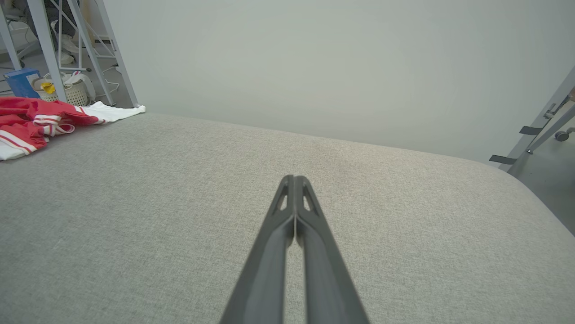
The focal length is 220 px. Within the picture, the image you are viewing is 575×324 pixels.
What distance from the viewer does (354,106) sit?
549 millimetres

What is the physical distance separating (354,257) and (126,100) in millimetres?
1460

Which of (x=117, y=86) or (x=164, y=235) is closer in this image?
(x=164, y=235)

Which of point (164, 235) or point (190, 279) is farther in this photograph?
point (164, 235)

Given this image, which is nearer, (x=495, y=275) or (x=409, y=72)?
(x=495, y=275)

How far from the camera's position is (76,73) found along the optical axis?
3.655 ft

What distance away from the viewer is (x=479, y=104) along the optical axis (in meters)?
0.475

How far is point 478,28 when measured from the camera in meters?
0.396

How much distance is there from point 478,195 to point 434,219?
0.374 feet

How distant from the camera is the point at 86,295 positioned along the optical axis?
0.589 ft

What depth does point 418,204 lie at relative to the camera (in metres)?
0.293

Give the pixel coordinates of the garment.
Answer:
(31,119)

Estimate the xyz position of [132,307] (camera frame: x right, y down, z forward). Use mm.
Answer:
(-127, 122, 177)

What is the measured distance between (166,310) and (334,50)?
0.523m

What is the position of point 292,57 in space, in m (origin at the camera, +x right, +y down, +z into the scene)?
(0.015, -0.245, 0.520)

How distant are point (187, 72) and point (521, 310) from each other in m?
0.768

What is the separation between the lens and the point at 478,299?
0.665 feet

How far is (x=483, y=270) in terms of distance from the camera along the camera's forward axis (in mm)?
226
